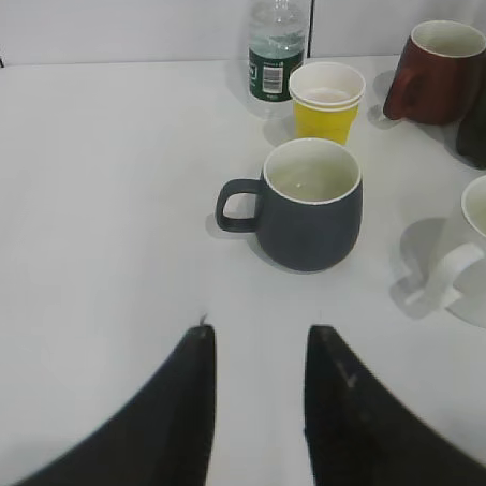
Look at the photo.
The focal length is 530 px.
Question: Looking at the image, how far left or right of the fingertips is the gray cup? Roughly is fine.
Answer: right by 4 cm

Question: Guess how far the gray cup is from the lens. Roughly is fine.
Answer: ~38 cm

